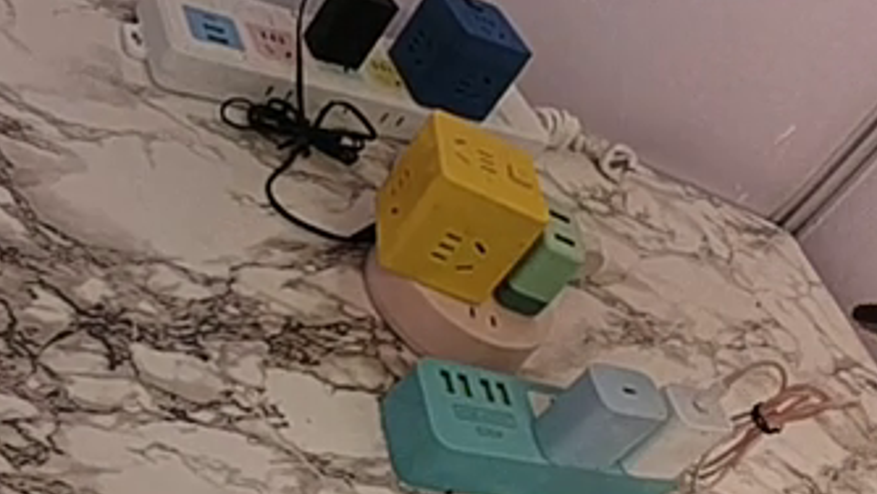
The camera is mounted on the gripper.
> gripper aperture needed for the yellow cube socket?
approx. 7.3 centimetres
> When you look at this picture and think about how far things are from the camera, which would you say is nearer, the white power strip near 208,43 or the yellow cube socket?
the yellow cube socket
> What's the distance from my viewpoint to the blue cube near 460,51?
approx. 54.1 centimetres
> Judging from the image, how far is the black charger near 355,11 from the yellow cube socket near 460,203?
approx. 17.6 centimetres
